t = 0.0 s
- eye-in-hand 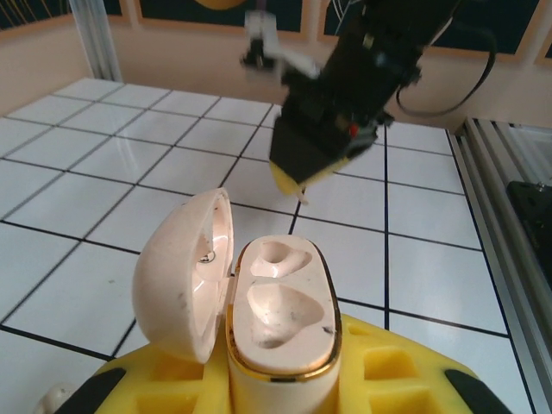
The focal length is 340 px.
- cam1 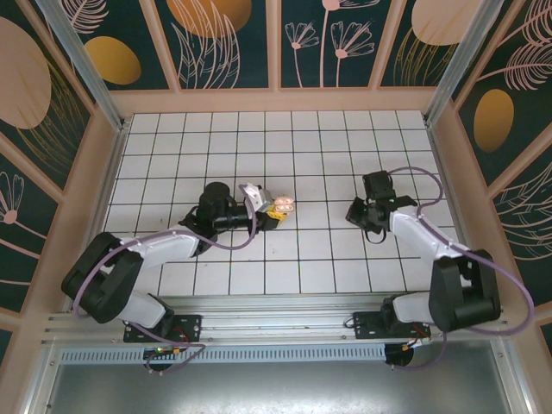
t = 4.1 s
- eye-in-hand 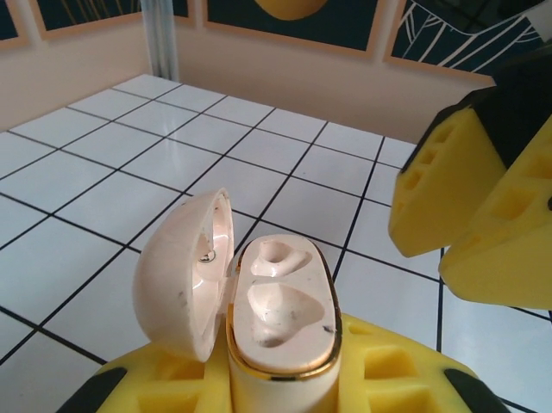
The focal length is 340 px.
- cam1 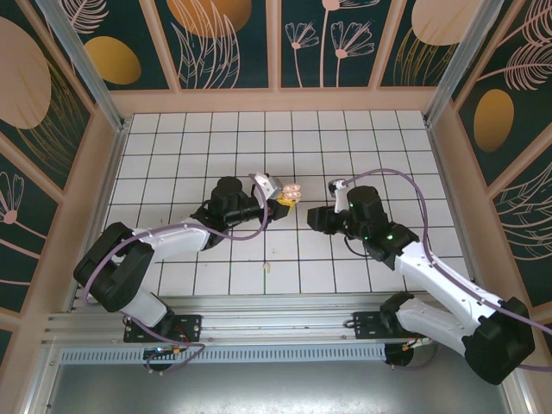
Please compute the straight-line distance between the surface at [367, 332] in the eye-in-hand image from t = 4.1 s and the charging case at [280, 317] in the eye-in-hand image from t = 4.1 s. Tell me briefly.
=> I'd say 2.0 cm.
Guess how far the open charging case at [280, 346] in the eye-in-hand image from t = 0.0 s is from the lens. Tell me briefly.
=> 6.0 cm.
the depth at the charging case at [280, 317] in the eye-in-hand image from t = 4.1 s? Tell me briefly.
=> That's 7.2 cm.
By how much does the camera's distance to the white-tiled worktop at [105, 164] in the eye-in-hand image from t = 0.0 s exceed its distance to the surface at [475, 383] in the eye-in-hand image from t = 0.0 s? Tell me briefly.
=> The gap is 38.8 cm.
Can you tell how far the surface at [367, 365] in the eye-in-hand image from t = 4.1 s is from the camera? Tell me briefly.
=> Maybe 6.9 cm.
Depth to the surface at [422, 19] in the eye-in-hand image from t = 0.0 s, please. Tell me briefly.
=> Approximately 21.4 cm.
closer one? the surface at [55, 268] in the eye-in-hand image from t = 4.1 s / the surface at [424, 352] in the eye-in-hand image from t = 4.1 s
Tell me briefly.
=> I'd say the surface at [424, 352] in the eye-in-hand image from t = 4.1 s.
